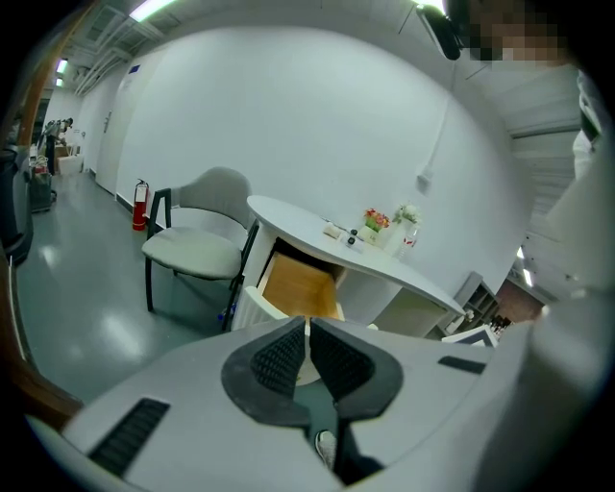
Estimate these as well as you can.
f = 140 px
| sensor-to-point <426, 270> distance (mm) | 955 |
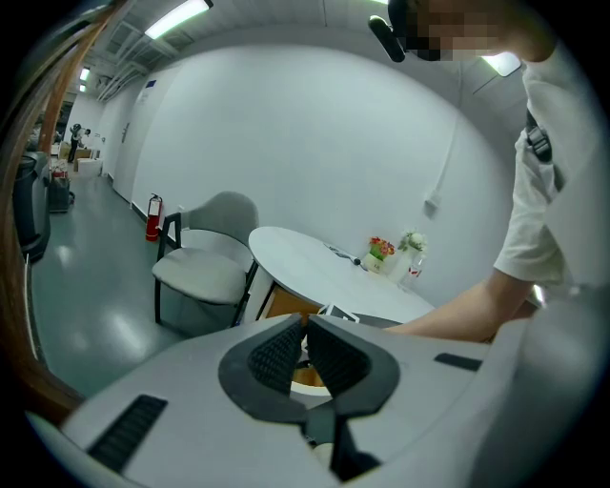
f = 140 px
| sensor-to-point <219, 242> distance (mm) | 1033 |
